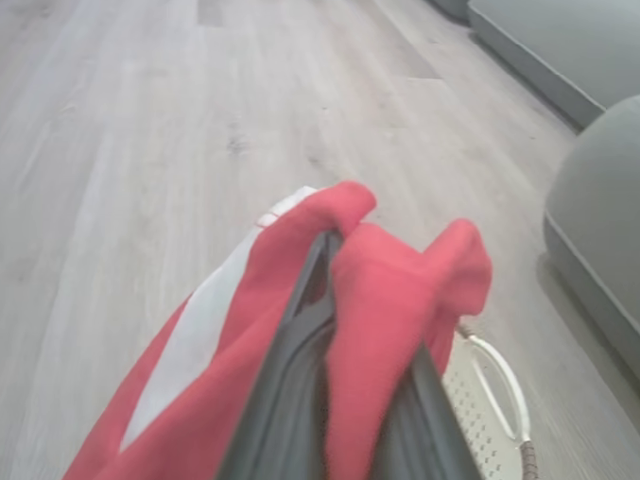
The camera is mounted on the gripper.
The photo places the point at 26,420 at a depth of 570mm.
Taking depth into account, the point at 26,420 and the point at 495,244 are 760mm apart.
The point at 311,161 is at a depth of 1005mm.
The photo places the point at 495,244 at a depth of 871mm.
